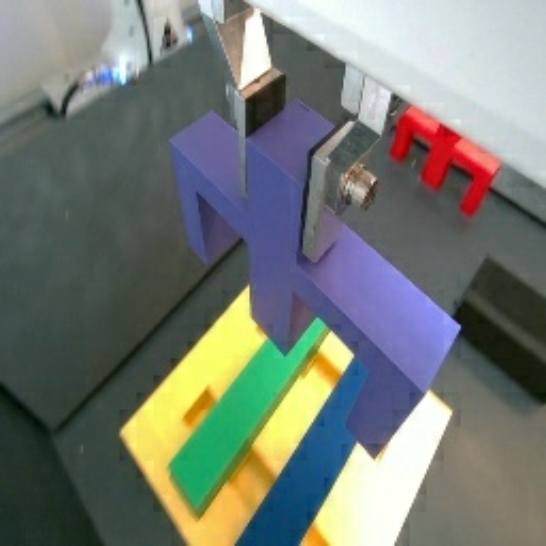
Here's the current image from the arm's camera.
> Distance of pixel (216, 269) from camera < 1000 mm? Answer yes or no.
yes
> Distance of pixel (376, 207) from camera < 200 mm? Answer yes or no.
no
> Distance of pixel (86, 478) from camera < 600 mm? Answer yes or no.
yes
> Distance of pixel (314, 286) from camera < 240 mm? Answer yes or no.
yes
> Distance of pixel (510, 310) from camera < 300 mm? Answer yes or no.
no
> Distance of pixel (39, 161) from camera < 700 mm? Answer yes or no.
yes
